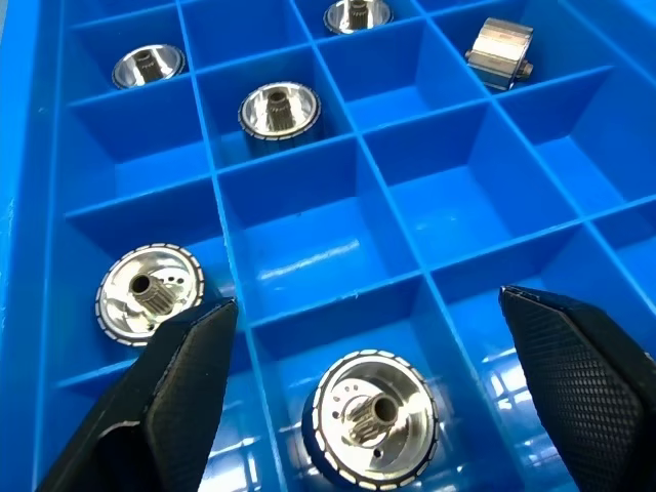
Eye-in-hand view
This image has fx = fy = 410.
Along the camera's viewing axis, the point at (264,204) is 16 centimetres out.
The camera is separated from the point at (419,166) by 17 centimetres.
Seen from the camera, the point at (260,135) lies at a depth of 16 centimetres.
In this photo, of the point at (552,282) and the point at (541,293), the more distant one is the point at (552,282).
